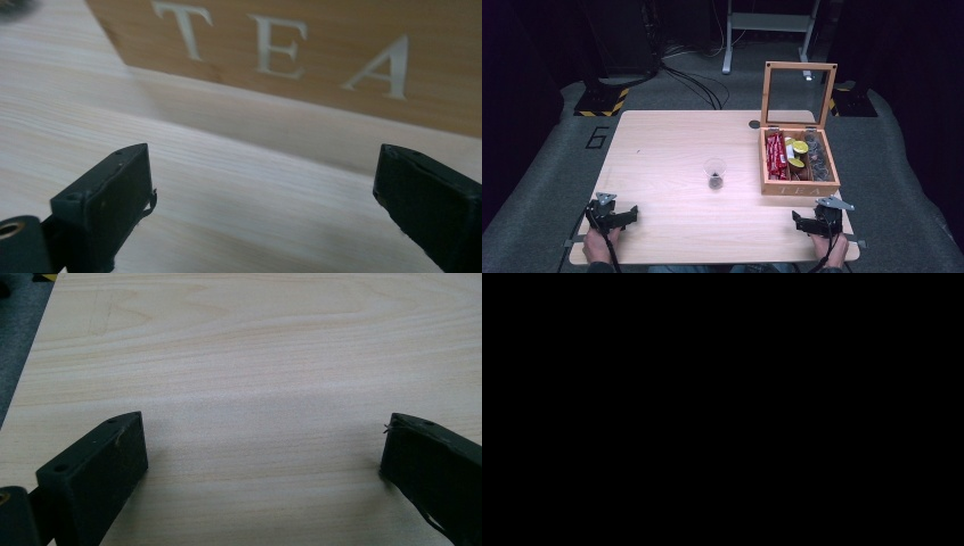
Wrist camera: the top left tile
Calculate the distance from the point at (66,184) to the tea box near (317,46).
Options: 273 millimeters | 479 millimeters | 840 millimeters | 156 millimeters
156 millimeters

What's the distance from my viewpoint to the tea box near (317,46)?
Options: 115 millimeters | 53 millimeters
115 millimeters

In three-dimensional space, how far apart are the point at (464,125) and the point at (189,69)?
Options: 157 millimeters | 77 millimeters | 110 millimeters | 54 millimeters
157 millimeters

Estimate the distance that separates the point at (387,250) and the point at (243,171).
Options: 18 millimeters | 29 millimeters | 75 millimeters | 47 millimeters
75 millimeters

